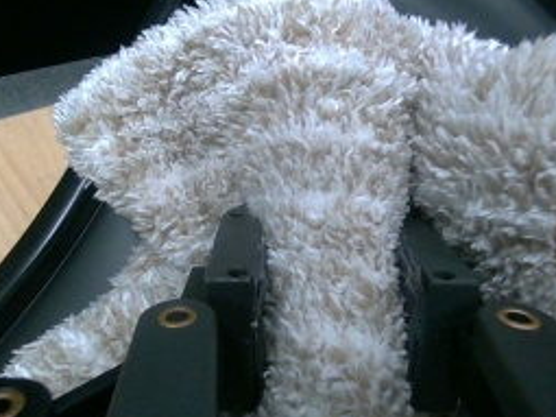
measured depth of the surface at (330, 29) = 110 mm.
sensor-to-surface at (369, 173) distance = 95 mm.
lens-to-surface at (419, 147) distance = 104 mm.
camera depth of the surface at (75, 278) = 111 mm.
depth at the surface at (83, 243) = 114 mm.
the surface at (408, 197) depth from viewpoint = 104 mm.
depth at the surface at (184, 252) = 109 mm.
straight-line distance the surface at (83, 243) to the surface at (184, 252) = 26 mm.
